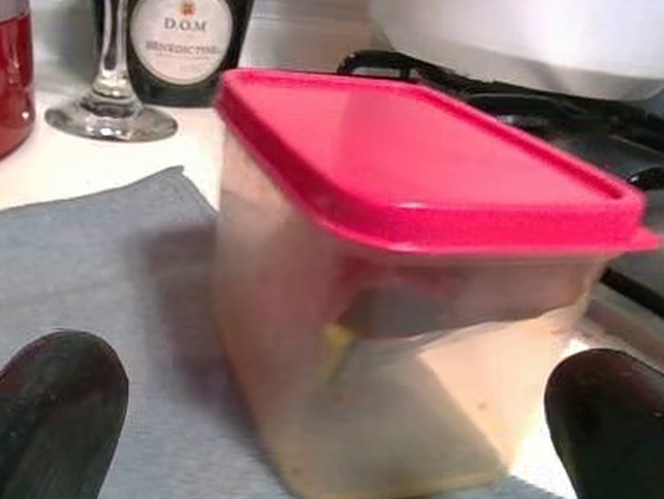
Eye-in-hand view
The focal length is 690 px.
Q1. how far away is point (217, 379) from the camera in this shot
In centimeters, please. A rough figure will do. Tell me briefly.
A1. I'd estimate 16 cm.

Q2. the depth at point (551, 153), in centimeters? A rough figure will do. Tell me briefly.
A2. 15 cm.

Q3. the depth at point (631, 38), in centimeters? A rough figure will do. Tell me briefly.
A3. The depth is 37 cm.

